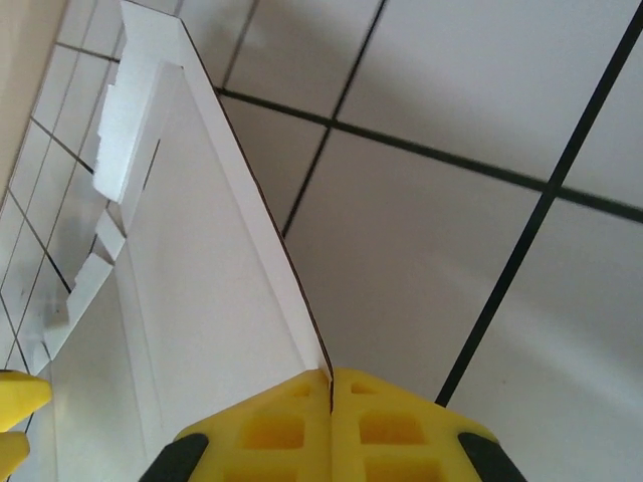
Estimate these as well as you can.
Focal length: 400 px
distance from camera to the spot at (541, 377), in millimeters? 117 millimeters, roughly.
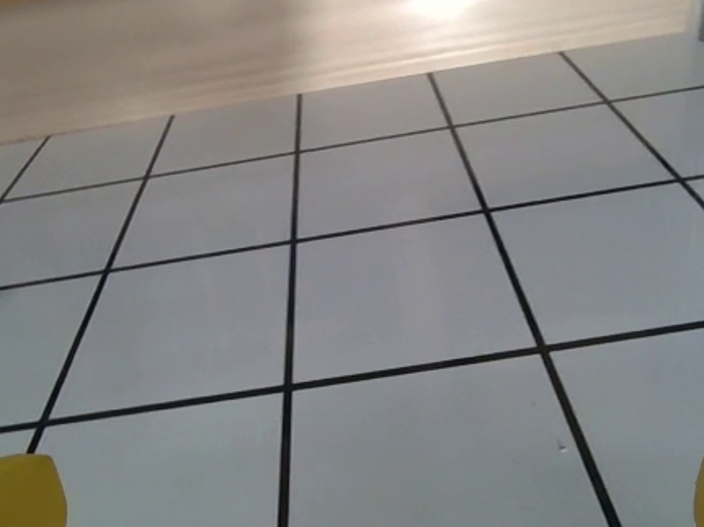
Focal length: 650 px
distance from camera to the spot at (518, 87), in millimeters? 442 millimeters, roughly.
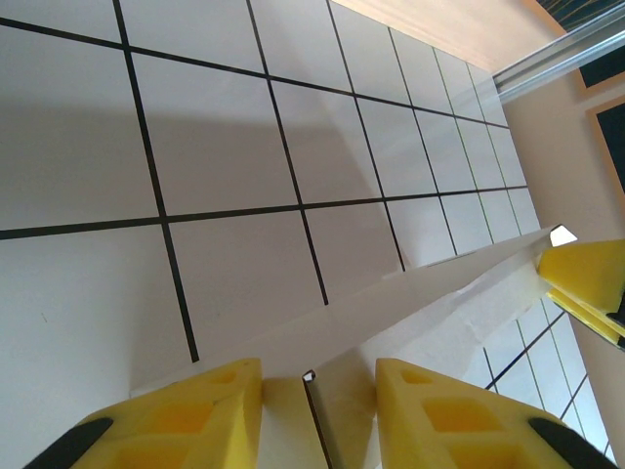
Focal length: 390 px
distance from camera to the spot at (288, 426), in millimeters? 87 millimeters, roughly.
